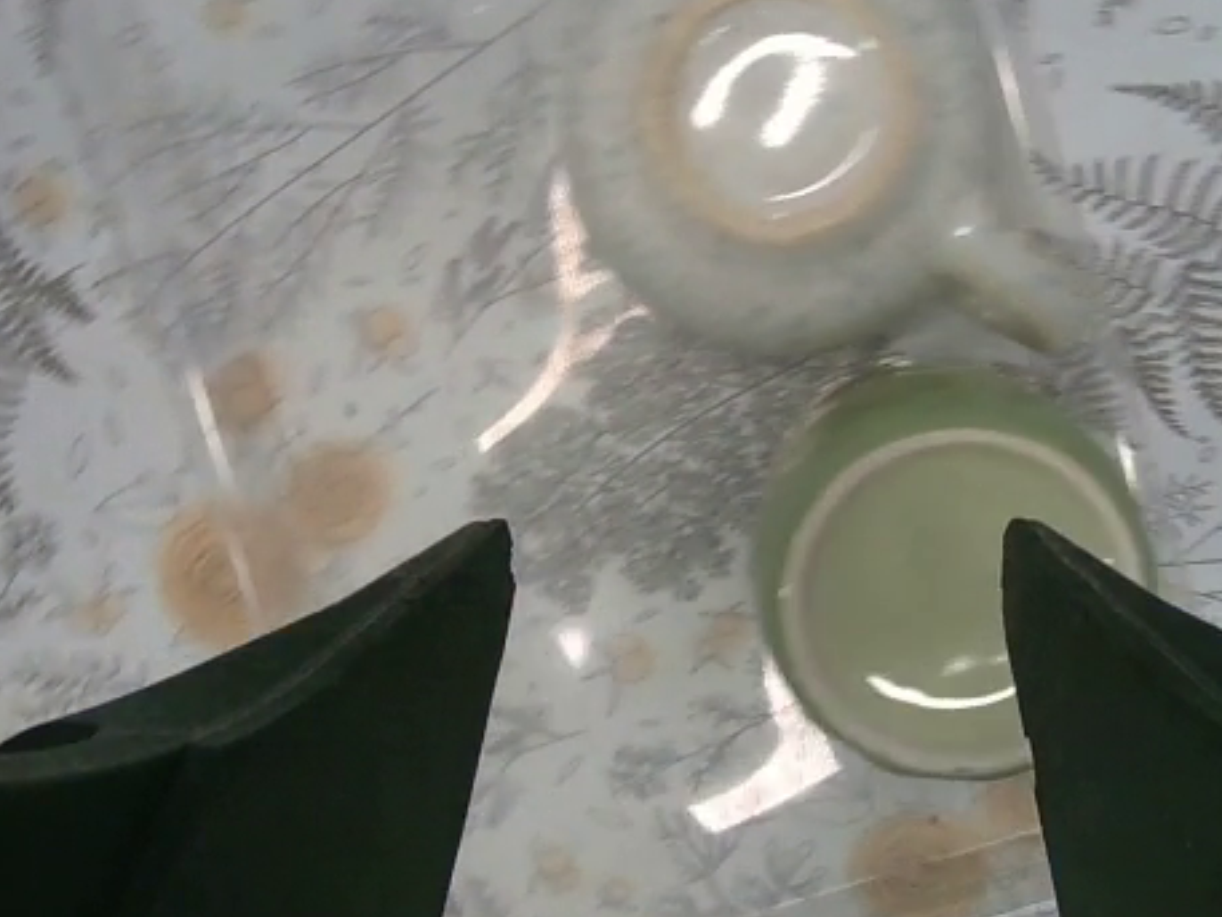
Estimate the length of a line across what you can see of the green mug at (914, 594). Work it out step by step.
Real size ≈ 8.0 cm
Edge pixels: (822, 726), (1049, 401)
Size in the image = √((1049 − 822)² + (726 − 401)²) = 396 px
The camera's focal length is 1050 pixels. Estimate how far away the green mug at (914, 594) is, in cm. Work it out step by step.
Distance from the camera = focal length × real size ÷ size in the image = 1050 × 8.0 ÷ 396 = 21.2 cm
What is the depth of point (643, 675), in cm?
30.4
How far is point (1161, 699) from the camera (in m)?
0.09
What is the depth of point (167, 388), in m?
0.30
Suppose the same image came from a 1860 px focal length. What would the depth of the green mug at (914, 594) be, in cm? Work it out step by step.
Distance from the camera = focal length × real size ÷ size in the image = 1860 × 8.0 ÷ 396 = 37.6 cm
